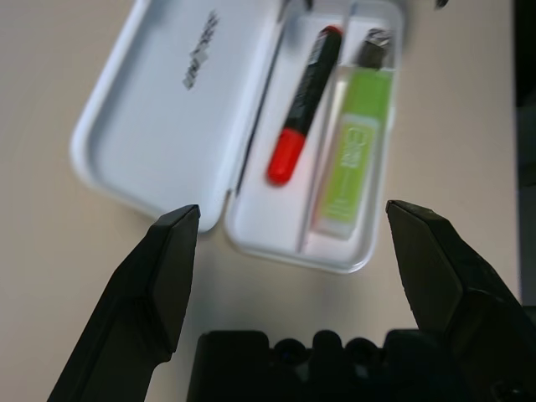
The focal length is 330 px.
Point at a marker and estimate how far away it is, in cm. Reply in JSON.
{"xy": [322, 59], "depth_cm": 21.6}
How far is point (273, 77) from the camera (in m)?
0.226
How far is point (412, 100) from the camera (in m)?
0.219
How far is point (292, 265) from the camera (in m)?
0.183
